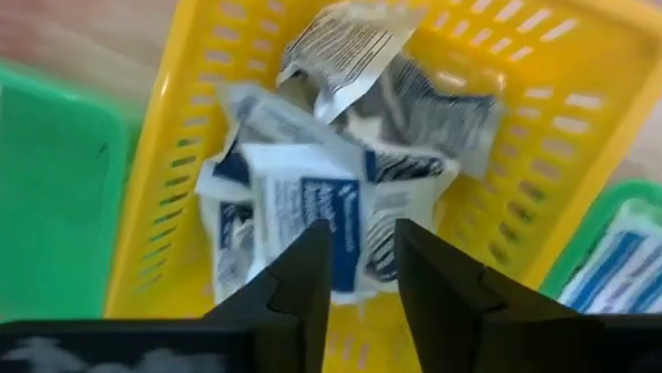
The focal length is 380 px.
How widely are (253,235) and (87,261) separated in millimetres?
105

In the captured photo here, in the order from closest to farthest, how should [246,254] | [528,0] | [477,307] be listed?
1. [477,307]
2. [528,0]
3. [246,254]

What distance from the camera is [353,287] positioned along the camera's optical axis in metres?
0.118

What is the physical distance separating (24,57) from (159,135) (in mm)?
114

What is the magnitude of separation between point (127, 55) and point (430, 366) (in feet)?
0.530

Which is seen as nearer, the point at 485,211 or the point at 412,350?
the point at 485,211

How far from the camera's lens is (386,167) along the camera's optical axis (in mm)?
128

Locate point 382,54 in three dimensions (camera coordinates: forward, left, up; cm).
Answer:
(12.0, -1.6, 4.2)

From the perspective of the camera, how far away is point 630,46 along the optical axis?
8.7cm

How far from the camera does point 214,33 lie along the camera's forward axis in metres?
0.106

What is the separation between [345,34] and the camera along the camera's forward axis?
12.7 cm

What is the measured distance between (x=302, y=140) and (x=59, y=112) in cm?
12.5

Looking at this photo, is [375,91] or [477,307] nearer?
[477,307]

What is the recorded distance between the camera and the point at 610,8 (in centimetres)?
8.2

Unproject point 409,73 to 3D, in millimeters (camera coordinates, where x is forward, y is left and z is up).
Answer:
(137, -29, 41)

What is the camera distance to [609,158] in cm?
8.9

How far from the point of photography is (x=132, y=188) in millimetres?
109
